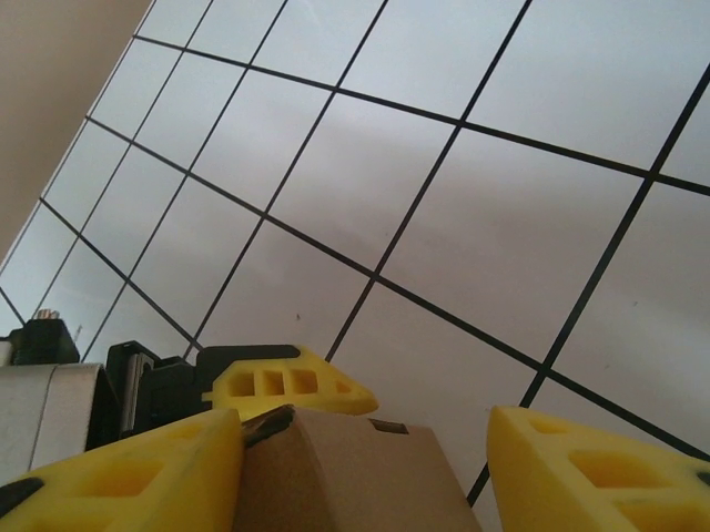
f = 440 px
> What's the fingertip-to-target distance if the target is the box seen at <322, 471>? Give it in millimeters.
14mm
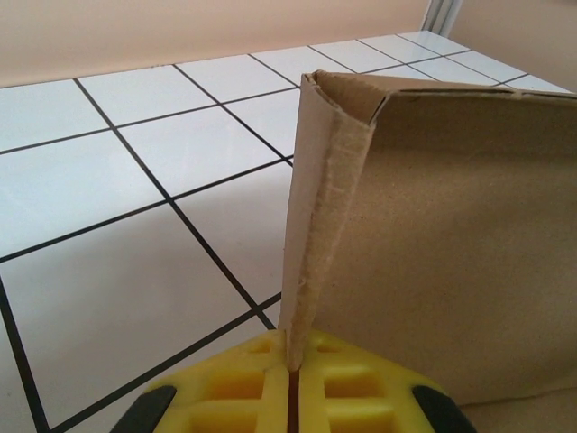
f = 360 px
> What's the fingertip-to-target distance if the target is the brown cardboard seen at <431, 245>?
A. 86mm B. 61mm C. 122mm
B.
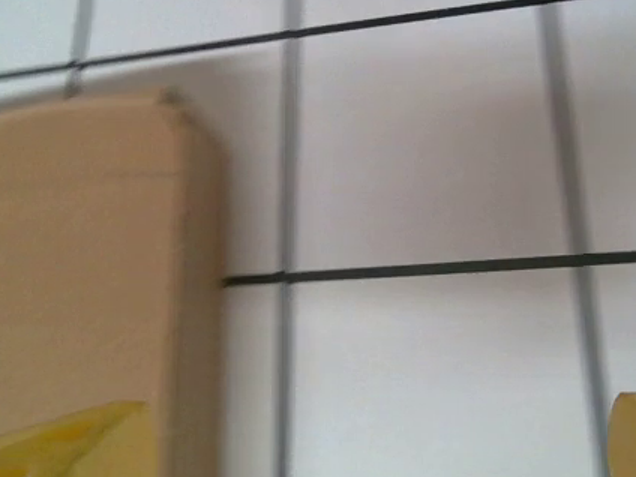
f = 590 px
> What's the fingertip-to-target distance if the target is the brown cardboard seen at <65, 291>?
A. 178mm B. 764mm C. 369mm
A.
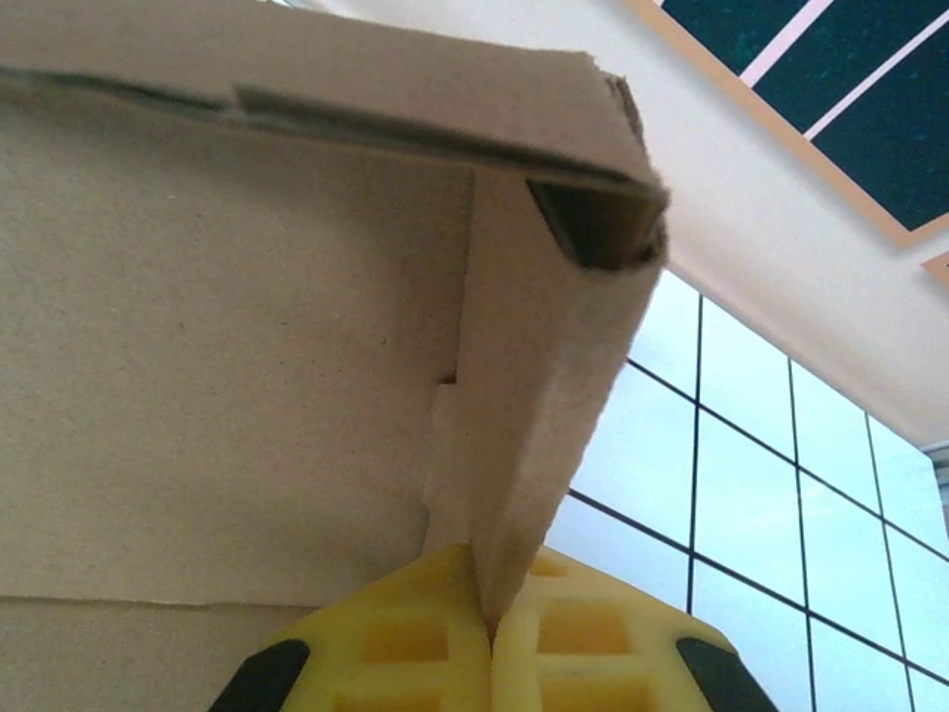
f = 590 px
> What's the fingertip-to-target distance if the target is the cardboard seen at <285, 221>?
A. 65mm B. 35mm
A.
